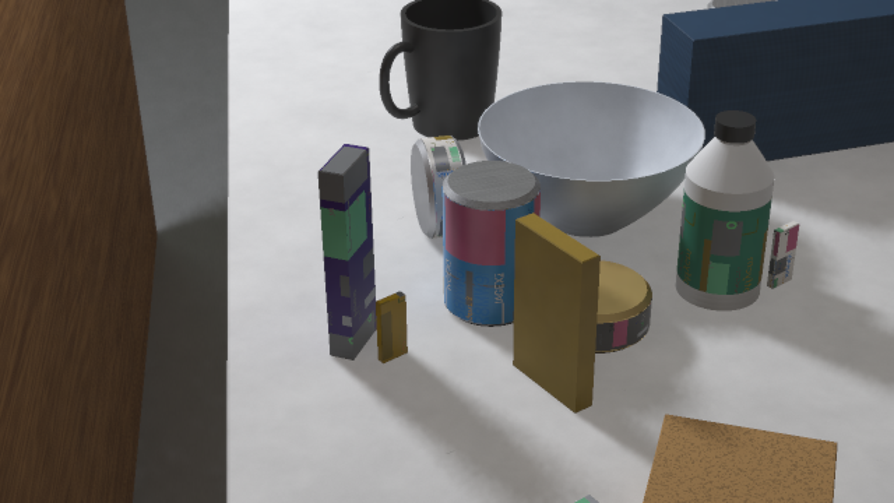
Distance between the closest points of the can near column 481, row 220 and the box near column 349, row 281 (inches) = 2.3 inches
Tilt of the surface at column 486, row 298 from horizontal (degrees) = 90°
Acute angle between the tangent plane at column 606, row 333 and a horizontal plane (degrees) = 90°
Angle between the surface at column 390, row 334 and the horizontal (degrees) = 90°
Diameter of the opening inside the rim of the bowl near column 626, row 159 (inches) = 7.4 inches
